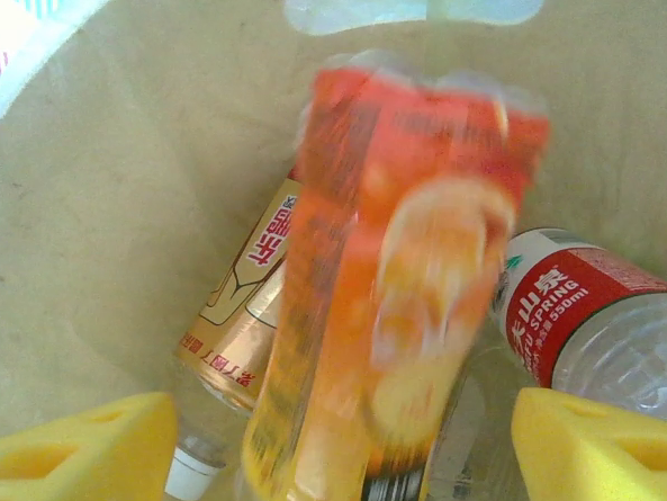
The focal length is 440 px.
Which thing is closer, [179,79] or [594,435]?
[594,435]

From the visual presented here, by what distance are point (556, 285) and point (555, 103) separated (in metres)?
0.076

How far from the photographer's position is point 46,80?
14.0 cm

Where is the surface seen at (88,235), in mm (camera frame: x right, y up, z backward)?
(-95, 6, -170)

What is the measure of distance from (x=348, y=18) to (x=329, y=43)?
1.4 cm

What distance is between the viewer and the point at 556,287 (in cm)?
16.6

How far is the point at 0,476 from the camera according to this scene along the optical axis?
0.212 feet

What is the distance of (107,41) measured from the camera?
5.73 inches

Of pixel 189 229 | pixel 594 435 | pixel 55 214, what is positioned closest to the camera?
pixel 594 435

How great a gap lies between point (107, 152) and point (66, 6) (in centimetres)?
5.0

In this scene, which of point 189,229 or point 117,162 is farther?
point 189,229

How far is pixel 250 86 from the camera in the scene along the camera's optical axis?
0.193 meters

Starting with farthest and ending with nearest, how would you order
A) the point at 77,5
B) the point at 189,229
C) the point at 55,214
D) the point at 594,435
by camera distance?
the point at 189,229
the point at 55,214
the point at 77,5
the point at 594,435

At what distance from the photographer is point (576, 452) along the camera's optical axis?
70 millimetres

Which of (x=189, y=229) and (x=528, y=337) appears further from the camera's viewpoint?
(x=189, y=229)

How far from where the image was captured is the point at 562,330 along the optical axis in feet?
0.506

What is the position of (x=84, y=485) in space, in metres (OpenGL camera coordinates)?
(-0.035, -0.034, -0.063)

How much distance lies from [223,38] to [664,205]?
6.99 inches

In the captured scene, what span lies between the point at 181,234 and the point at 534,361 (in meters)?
0.161

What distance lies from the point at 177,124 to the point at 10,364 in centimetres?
10.7

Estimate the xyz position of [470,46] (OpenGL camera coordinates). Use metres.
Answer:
(0.056, 0.083, -0.179)

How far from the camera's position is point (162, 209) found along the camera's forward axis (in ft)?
0.640

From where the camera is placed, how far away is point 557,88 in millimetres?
175
